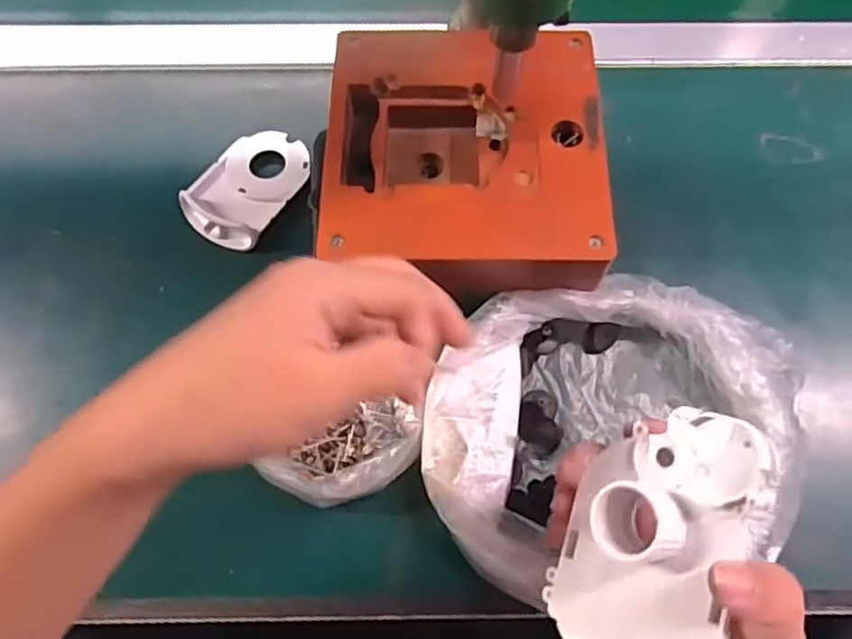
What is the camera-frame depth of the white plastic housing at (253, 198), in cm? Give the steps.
Edges: (286, 132), (202, 236)
True size across the line of sight ≈ 8.6 cm
Size in the image = √((286 − 202)² + (236 − 132)²) = 134 px
Focal length ≈ 650 px
Depth = focal length × true size ÷ size in the image = 650 × 8.6 ÷ 134 = 41.7 cm
